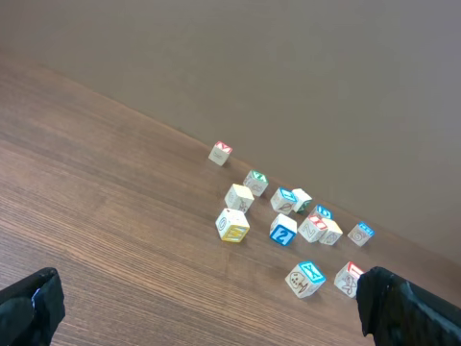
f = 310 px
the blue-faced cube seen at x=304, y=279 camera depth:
37 centimeters
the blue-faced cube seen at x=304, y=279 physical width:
4 centimeters
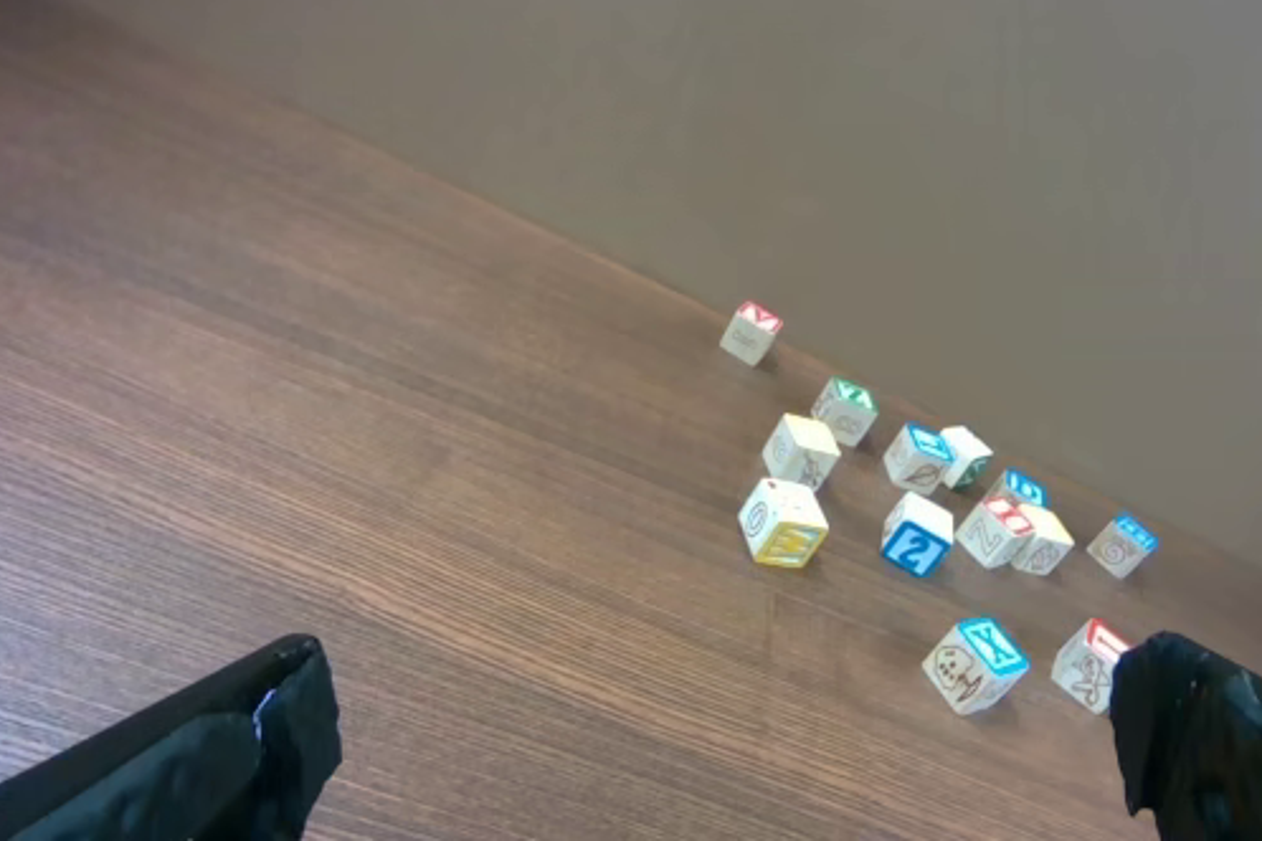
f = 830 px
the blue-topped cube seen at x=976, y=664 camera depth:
37 centimeters
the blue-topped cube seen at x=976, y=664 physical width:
4 centimeters
